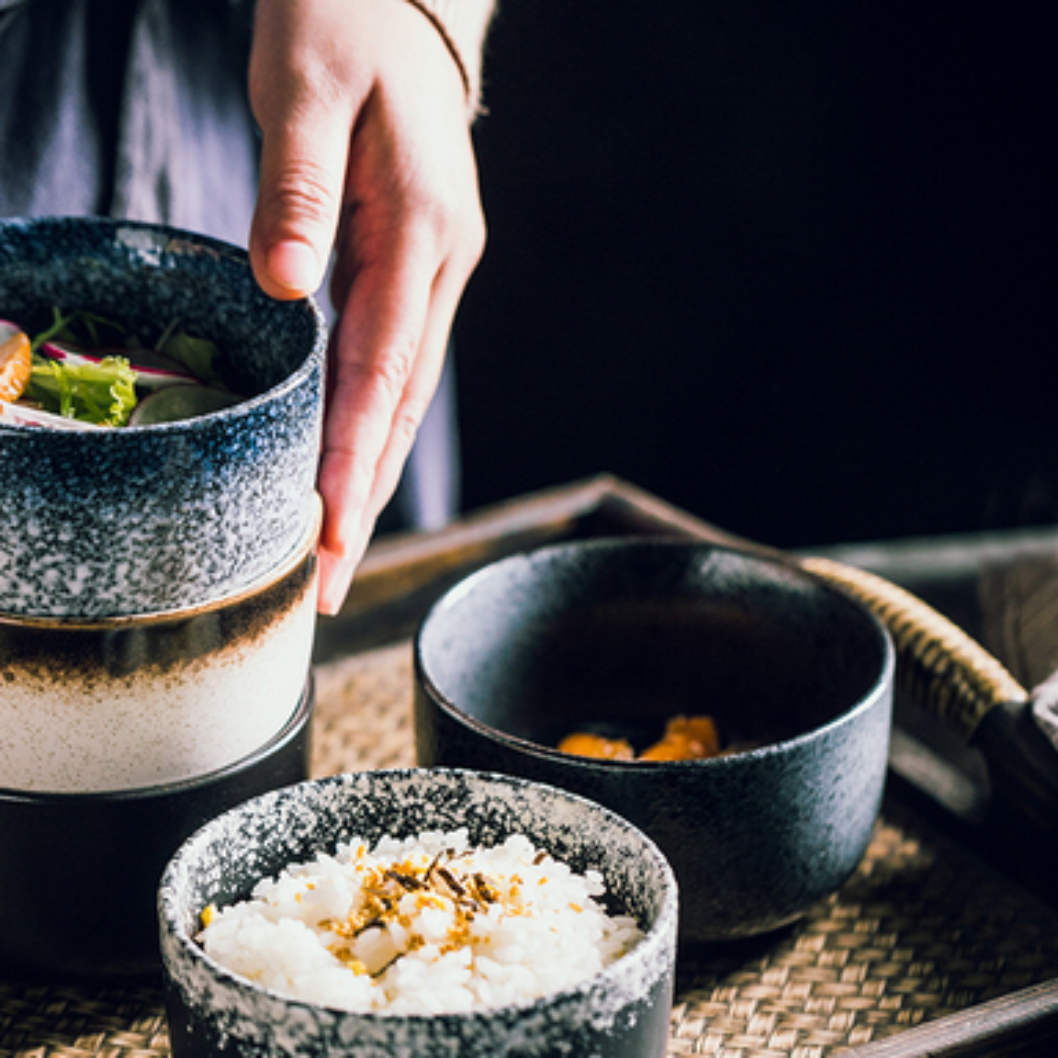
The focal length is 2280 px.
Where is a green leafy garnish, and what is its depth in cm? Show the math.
Position in the image: (84, 389)
Edge pixels: (28, 384), (133, 395)
Span in pixels = √((133 − 28)² + (395 − 384)²) = 106 px
Physical span ≈ 2.7 cm
Distance = focal length × physical span / span in pixels = 2280 × 2.7 / 106 = 58.1 cm
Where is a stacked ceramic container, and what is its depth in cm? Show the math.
Position in the image: (64, 599)
Edge pixels: (9, 968), (119, 224)
Span in pixels = √((119 − 9)² + (968 − 224)²) = 752 px
Physical span ≈ 18.6 cm
Distance = focal length × physical span / span in pixels = 2280 × 18.6 / 752 = 56.4 cm
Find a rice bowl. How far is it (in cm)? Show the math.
Position in the image: (409, 1056)
Edge pixels: (172, 1023), (673, 962)
Span in pixels = √((673 − 172)² + (1023 − 962)²) = 505 px
Physical span ≈ 11.3 cm
Distance = focal length × physical span / span in pixels = 2280 × 11.3 / 505 = 51.0 cm
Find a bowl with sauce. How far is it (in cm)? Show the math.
Position in the image: (676, 709)
Edge pixels: (433, 610), (880, 803)
Span in pixels = √((880 − 433)² + (803 − 610)²) = 487 px
Physical span ≈ 14.4 cm
Distance = focal length × physical span / span in pixels = 2280 × 14.4 / 487 = 67.4 cm
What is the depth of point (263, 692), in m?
0.583
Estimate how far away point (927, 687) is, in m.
0.689
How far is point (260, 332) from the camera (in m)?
0.602
